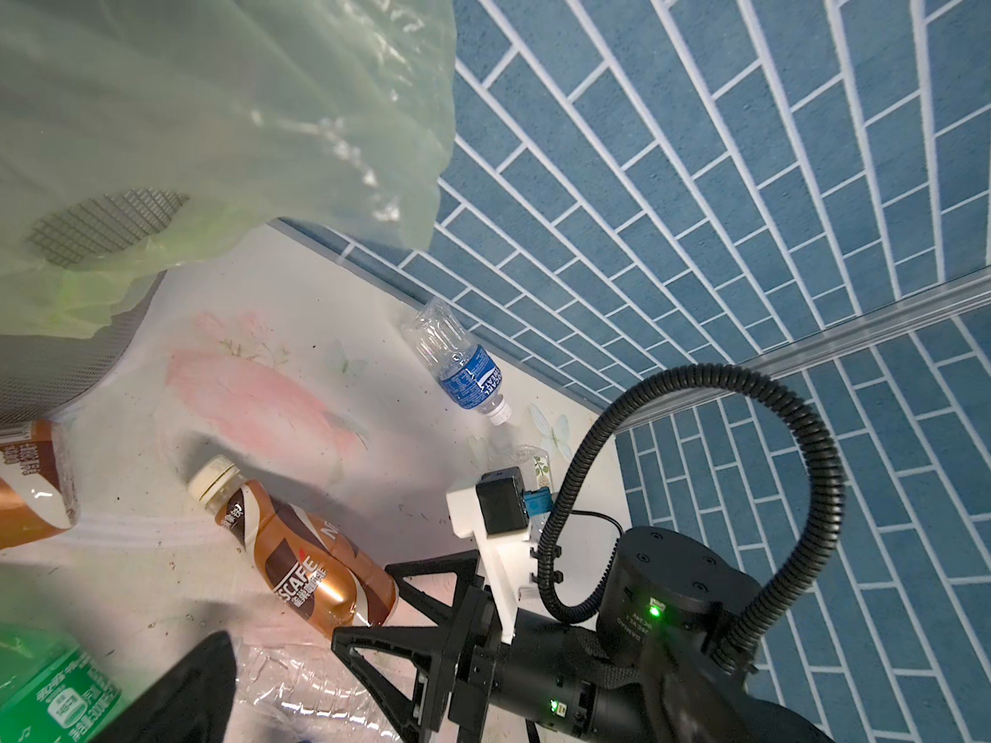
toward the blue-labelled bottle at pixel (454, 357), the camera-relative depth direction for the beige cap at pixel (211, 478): farther
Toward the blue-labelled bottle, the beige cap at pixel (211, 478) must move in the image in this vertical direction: up.
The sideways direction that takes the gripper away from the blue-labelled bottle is left.
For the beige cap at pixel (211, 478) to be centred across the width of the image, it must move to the right.
